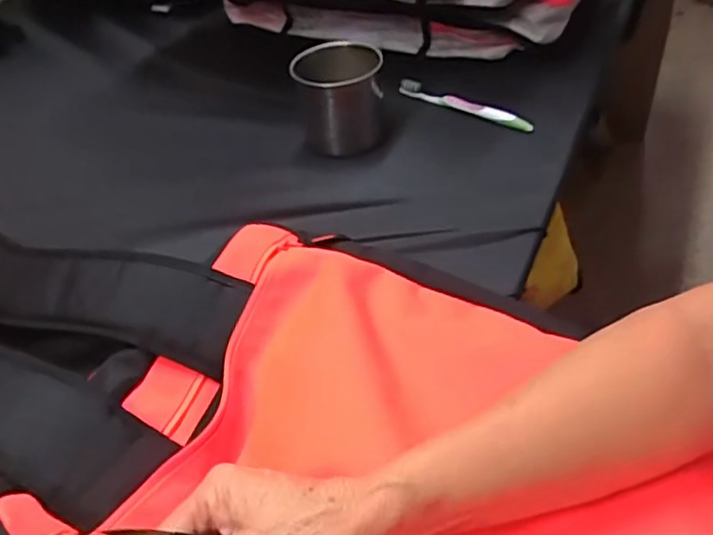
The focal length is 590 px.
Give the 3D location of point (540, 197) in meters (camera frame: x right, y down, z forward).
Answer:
(0.183, -0.070, 0.598)

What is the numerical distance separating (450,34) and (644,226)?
1.194 m

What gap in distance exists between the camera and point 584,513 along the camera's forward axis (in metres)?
0.339

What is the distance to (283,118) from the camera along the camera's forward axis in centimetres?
75.1

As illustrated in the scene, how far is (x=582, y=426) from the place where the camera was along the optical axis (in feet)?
1.032

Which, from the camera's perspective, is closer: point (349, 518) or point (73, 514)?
point (349, 518)

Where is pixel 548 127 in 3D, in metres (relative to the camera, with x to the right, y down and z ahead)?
(0.217, -0.158, 0.681)

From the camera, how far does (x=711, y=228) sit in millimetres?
1609

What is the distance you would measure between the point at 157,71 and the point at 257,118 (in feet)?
0.795

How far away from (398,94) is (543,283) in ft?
1.092

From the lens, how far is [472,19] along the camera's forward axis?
0.739m

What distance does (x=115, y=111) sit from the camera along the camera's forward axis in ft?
2.748

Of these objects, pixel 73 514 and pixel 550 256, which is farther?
pixel 550 256

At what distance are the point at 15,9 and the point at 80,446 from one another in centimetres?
105.4

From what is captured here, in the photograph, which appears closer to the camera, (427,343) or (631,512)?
(631,512)

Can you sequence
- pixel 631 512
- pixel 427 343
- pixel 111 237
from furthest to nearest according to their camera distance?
pixel 111 237
pixel 427 343
pixel 631 512

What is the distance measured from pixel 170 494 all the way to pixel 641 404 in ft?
0.927

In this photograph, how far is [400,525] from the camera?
11.32 inches

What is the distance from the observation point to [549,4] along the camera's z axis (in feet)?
2.370

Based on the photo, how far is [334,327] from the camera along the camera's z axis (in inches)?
17.49

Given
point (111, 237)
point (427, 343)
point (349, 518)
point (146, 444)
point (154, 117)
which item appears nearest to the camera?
point (349, 518)

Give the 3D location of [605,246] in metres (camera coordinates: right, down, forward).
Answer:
(0.698, -0.058, 1.688)

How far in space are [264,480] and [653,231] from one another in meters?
1.725
